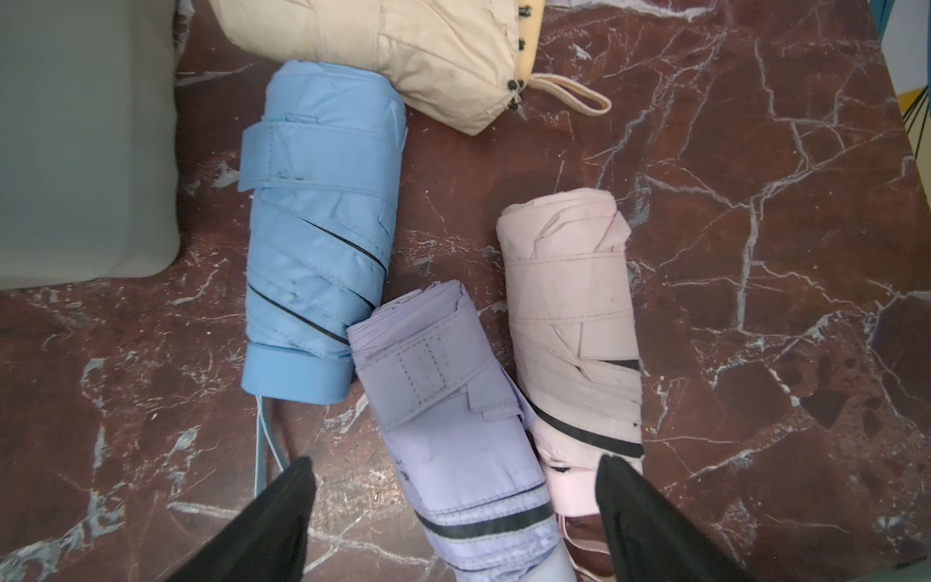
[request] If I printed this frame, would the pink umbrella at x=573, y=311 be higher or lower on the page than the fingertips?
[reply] Higher.
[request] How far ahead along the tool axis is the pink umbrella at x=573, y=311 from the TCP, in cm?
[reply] 7.5 cm.
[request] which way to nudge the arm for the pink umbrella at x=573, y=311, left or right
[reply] Right.
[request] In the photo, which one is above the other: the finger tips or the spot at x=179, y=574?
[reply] The finger tips.
